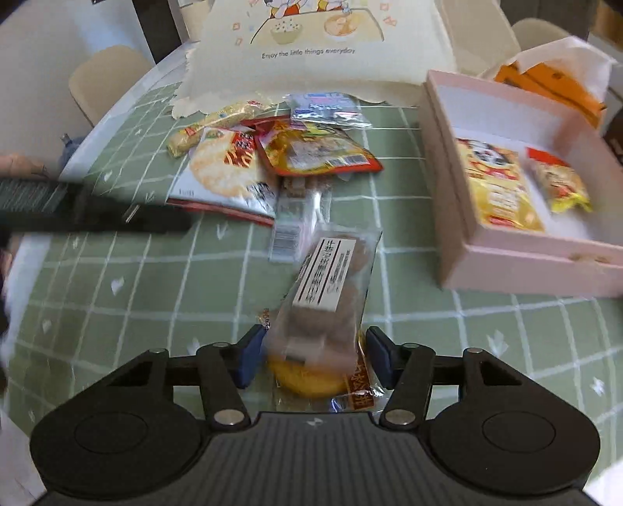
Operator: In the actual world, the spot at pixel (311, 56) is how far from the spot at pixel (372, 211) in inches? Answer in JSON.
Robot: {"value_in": 8.9}
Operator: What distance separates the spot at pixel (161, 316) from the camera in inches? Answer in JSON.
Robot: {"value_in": 7.6}
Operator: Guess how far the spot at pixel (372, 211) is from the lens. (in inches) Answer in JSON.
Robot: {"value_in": 8.7}
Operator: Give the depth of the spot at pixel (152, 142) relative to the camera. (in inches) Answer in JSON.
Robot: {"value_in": 12.4}
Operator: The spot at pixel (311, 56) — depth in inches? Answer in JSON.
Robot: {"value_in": 11.3}
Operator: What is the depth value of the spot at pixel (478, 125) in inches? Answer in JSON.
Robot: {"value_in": 10.1}
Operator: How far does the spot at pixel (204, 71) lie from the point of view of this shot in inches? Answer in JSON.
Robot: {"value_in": 12.7}
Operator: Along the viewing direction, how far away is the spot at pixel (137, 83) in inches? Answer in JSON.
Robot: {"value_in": 19.5}
